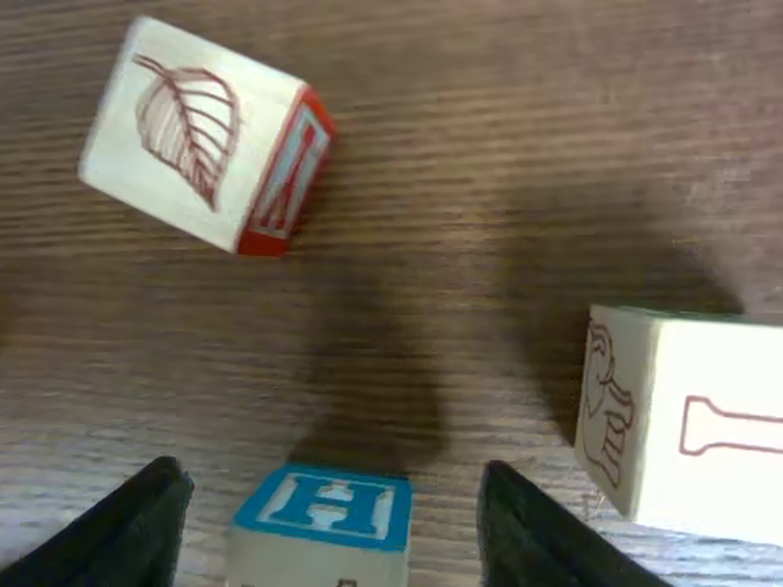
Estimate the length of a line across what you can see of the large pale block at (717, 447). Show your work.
Real size ≈ 3.1 cm
Endpoints: (711, 534), (726, 319)
Size in the image = √((726 − 711)² + (534 − 319)²) = 216 px
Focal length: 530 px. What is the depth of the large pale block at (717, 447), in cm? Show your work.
Distance = focal length × real size ÷ size in the image = 530 × 3.1 ÷ 216 = 7.6 cm
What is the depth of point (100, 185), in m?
0.091
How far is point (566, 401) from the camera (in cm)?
10.8
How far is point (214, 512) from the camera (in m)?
0.123
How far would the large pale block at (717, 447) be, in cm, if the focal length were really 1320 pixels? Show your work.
Distance = focal length × real size ÷ size in the image = 1320 × 3.1 ÷ 216 = 18.9 cm
